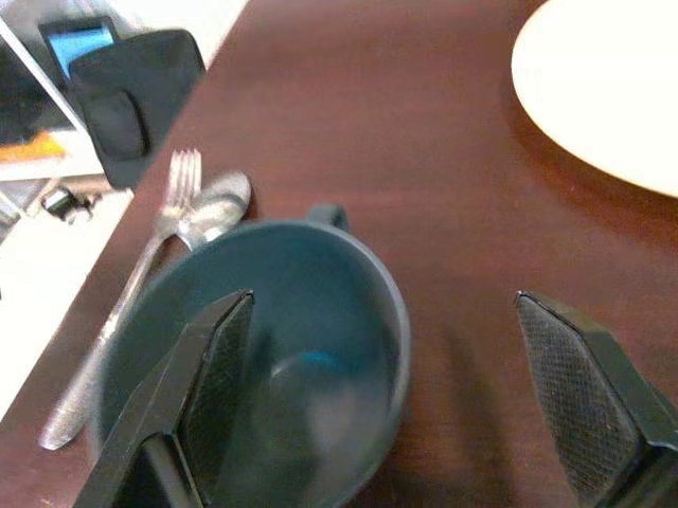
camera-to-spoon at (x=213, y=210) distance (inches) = 10.3
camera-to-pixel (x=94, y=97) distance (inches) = 35.9
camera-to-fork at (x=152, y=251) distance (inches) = 10.3
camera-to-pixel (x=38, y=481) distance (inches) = 7.4
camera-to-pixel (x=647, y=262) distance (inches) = 7.6
